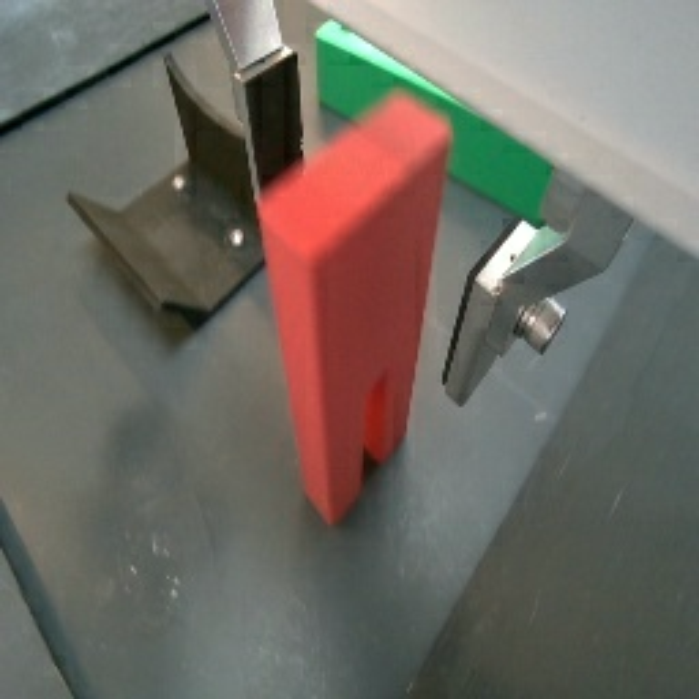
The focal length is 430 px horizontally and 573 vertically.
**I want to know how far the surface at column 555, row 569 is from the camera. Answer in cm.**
18.3 cm.

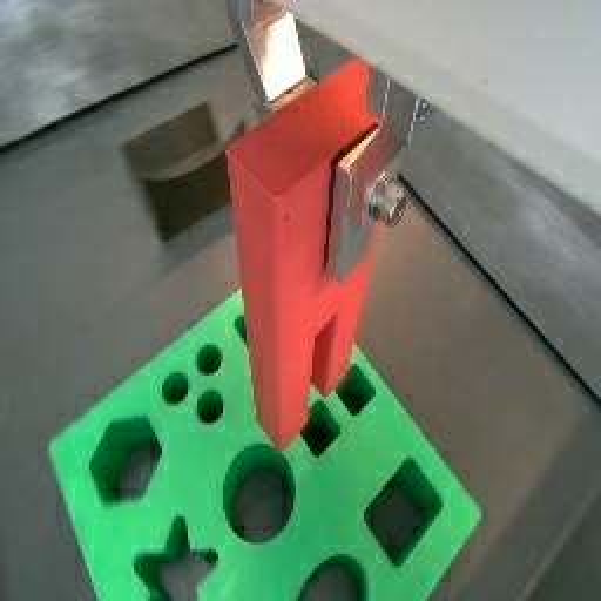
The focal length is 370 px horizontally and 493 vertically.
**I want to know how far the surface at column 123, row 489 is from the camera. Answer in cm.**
30.7 cm.

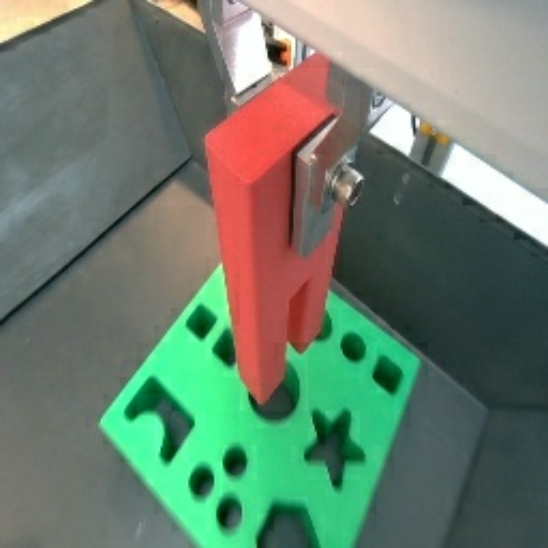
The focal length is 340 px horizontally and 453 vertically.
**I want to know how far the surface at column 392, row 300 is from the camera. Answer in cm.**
41.1 cm.

